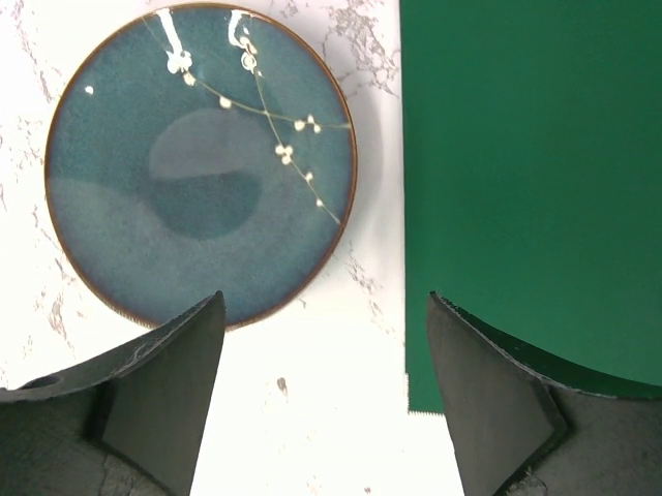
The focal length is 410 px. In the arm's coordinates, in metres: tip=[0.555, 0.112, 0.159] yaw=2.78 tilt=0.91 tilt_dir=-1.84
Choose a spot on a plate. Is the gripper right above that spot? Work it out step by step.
Plate: pixel (201, 150)
Spot straight below the gripper: (349, 286)
Gap right in the picture ≈ -0.103 m
Gap up in the picture ≈ 0.097 m
Picture right, in the arm's axes = (cos(yaw), sin(yaw)) = (cos(2.78), sin(2.78)) = (-0.935, 0.354)
Picture up, in the arm's axes = (-sin(yaw), cos(yaw)) = (-0.354, -0.935)
Move = gap right · picture right + gap up · picture up = -0.103 · (-0.935, 0.354) + 0.097 · (-0.354, -0.935) = (0.062, -0.127) m
Goal = tip + move = (0.555, 0.112) + (0.062, -0.127) = (0.617, -0.015) m
Length of the move = √(0.062² + (-0.127)²) = 0.141 m
Lined up (within 0.02 m)? 0.141 ≥ 0.02, so no
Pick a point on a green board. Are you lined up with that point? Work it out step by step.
Green board: pixel (532, 100)
Spot straight below the gripper: (349, 286)
Gap right in the picture ≈ 0.116 m
Gap up in the picture ≈ 0.115 m
Picture right, in the arm's axes = (cos(yaw), sin(yaw)) = (cos(2.78), sin(2.78)) = (-0.935, 0.354)
Picture up, in the arm's axes = (-sin(yaw), cos(yaw)) = (-0.354, -0.935)
Move = gap right · picture right + gap up · picture up = 0.116 · (-0.935, 0.354) + 0.115 · (-0.354, -0.935) = (-0.149, -0.066) m
Goal = tip + move = (0.555, 0.112) + (-0.149, -0.066) = (0.406, 0.046) m
Length of the move = √((-0.149)² + (-0.066)²) = 0.163 m
Lined up (within 0.02 m)? 0.163 ≥ 0.02, so no
